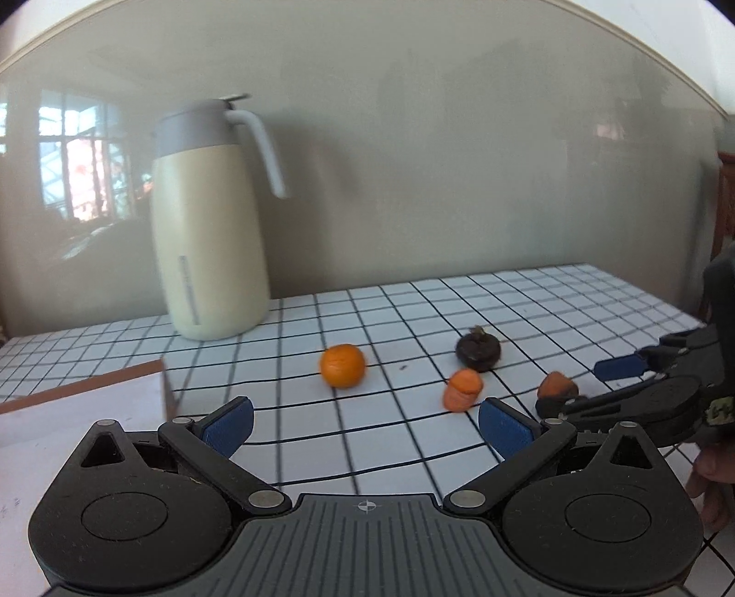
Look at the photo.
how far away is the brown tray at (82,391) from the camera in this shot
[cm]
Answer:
21.3 cm
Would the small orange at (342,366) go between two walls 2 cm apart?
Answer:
no
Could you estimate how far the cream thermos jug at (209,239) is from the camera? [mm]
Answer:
330 mm
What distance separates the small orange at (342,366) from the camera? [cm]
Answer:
27.5 cm
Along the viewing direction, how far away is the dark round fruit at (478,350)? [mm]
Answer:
292 mm
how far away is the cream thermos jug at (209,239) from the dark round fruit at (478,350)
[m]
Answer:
0.291 m
